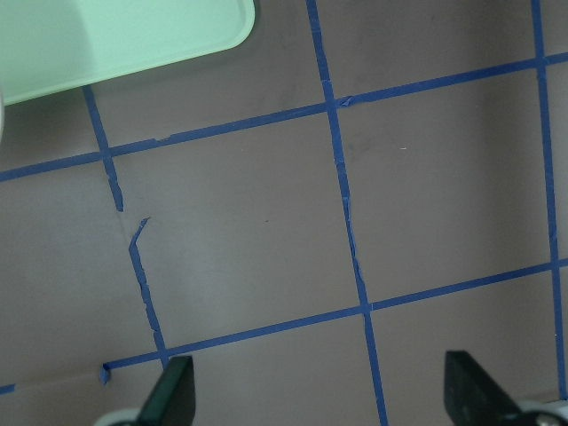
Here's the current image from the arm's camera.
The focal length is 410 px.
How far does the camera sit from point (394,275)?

~48.7 centimeters

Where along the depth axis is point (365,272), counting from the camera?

~48.3 centimeters

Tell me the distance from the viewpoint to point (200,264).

~46.5 centimeters

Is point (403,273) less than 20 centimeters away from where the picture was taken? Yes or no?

No

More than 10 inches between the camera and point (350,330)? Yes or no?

Yes

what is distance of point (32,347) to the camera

~46.9 centimeters

